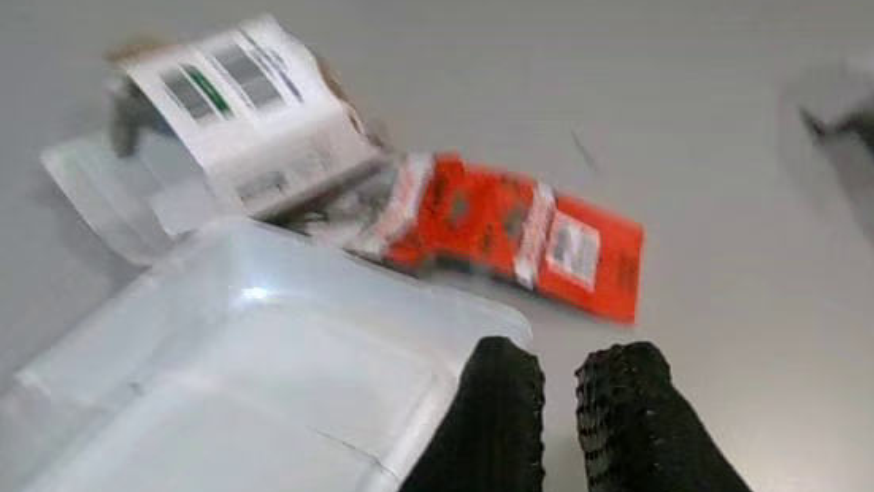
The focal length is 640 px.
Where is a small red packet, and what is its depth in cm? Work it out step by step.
Pixel: (568, 251)
Edge pixels: (388, 202), (639, 263)
Size in the image = √((639 - 388)² + (263 - 202)²) = 258 px
Real size ≈ 9.9 cm
Distance from the camera = focal length × real size / size in the image = 640 × 9.9 / 258 = 24.6 cm
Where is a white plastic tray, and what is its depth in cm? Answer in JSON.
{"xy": [210, 449], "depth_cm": 16.1}
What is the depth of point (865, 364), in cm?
21.5
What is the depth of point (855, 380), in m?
0.210
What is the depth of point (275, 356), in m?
0.178
